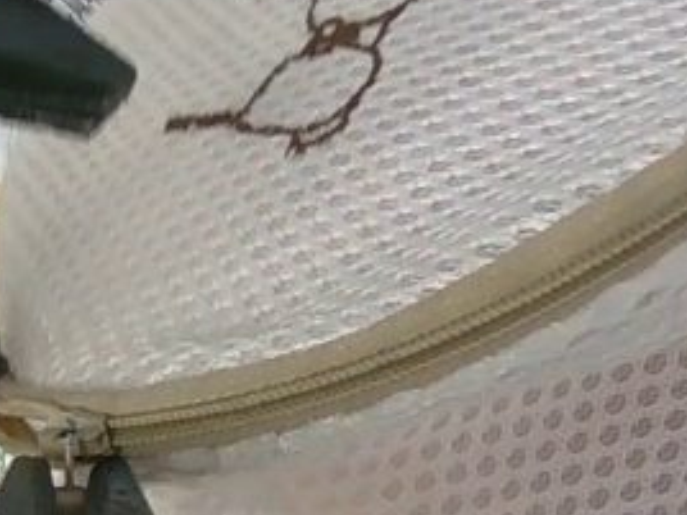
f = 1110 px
Q1. Along the viewing direction, how far away is the dark drawing @ (314, 34) (centimeters)? Return JSON.
A1. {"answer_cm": 17.7}

Q2. Along the viewing direction, how far away is point (175, 208) (centimeters)? Return JSON.
A2. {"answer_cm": 16.5}

Q3. Along the viewing direction, how far away is point (508, 500) (centimeters)? Return JSON.
A3. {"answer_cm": 15.3}

Q4. Along the viewing direction, how far away is point (462, 472) (centimeters)? Return JSON.
A4. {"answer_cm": 14.9}

